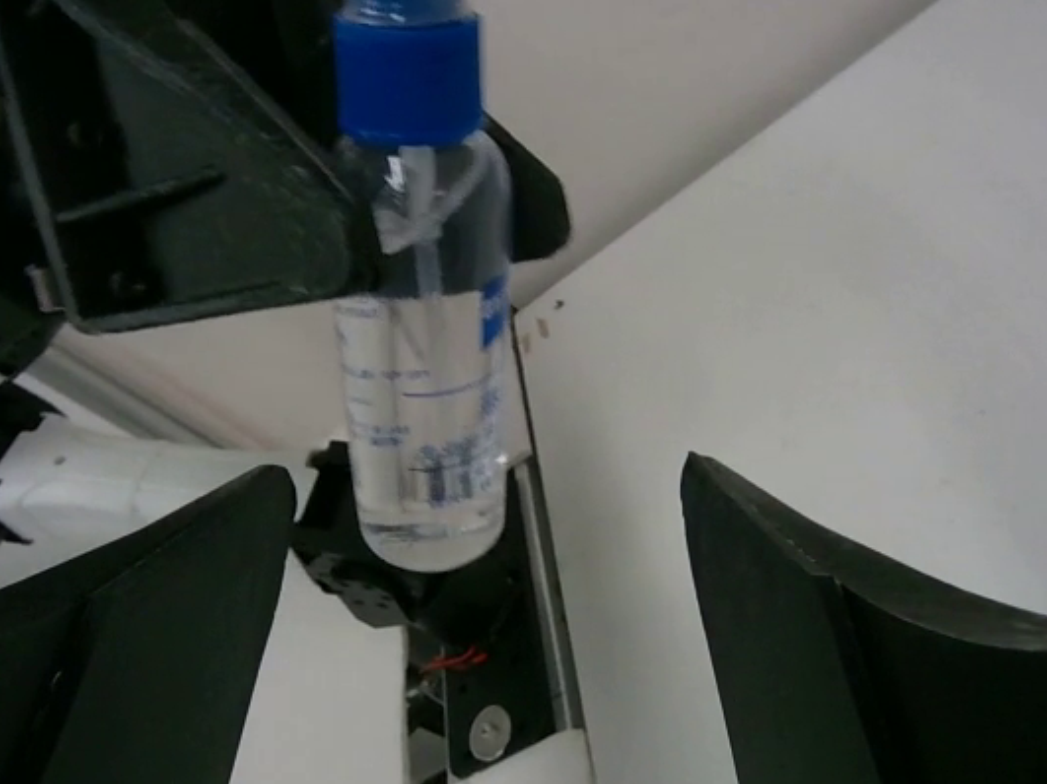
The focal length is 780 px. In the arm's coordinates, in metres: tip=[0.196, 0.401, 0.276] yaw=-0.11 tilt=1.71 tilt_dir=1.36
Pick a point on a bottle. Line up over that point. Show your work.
Bottle: at (424, 355)
Spot straight below the gripper: (487, 476)
Error right in the image: about 0.011 m, ignoring height (the point only appears left of the landing spot because of the viewpoint)
Error up in the image: about -0.001 m
Image right, in the arm's axes = (cos(yaw), sin(yaw)) = (cos(-0.11), sin(-0.11)) = (0.994, -0.110)
Image up, in the arm's axes = (-sin(yaw), cos(yaw)) = (0.110, 0.994)
Move = error right * image right + error up * image up = 0.011 * (0.994, -0.110) + (-0.001) * (0.110, 0.994) = (0.011, -0.002) m
Target = tip + move = (0.196, 0.401) + (0.011, -0.002) = (0.207, 0.399) m
Length of the move = sqrt(0.011^2 + (-0.002)^2) = 0.011 m
Lined up before moving (within 0.02 m)? 0.011 < 0.02, so yes
